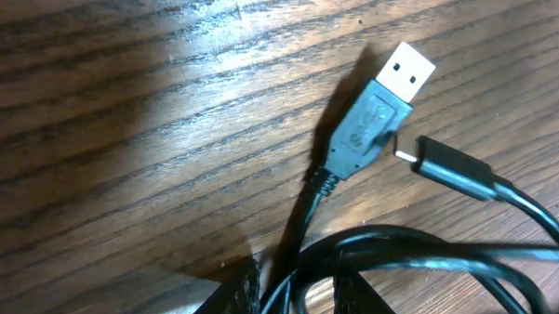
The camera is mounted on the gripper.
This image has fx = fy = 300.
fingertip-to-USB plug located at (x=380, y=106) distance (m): 0.058
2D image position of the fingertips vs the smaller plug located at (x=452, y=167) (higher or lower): lower
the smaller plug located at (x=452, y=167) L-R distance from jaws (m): right: 0.052
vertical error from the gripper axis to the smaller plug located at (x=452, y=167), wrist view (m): up: 0.028
